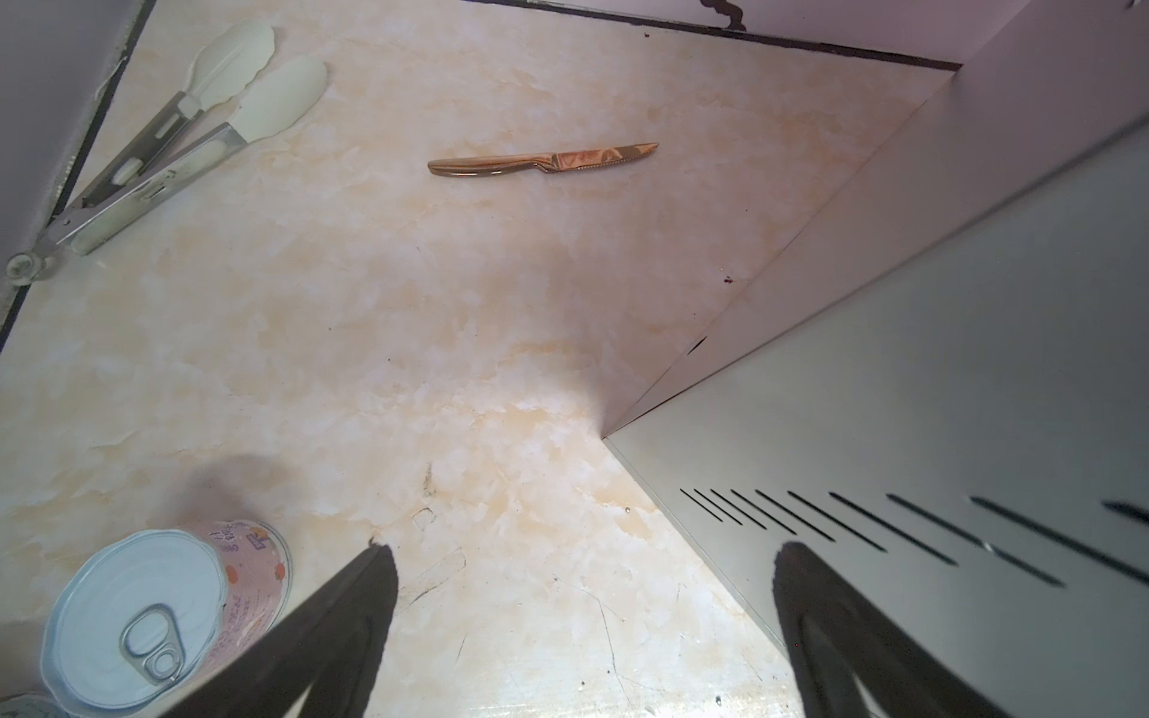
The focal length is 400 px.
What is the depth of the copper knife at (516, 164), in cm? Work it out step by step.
Real span ≈ 20.8 cm
Endpoints: (430, 171), (652, 153)
Span in the image = sqrt((652 - 430)^2 + (171 - 153)^2) = 223 px
Distance = focal length * real span / span in the image = 400 * 20.8 / 223 = 37.3 cm
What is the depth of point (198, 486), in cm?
26.3
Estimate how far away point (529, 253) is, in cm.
34.5
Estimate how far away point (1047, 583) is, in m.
0.08
